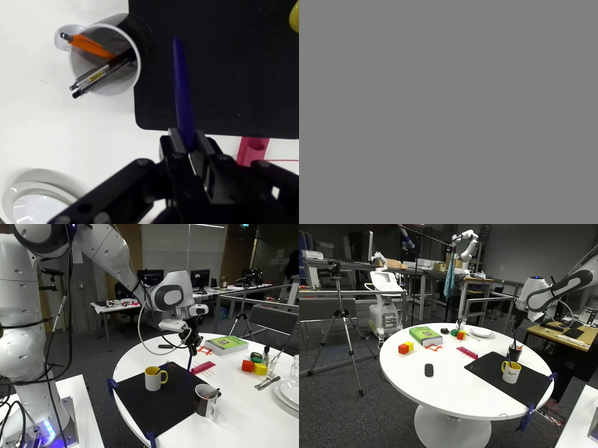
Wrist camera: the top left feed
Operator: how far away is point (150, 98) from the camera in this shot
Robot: About 40.2 cm.
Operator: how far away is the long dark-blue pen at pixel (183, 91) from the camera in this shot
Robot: About 18.4 cm.
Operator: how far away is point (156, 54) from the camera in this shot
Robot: About 36.7 cm.
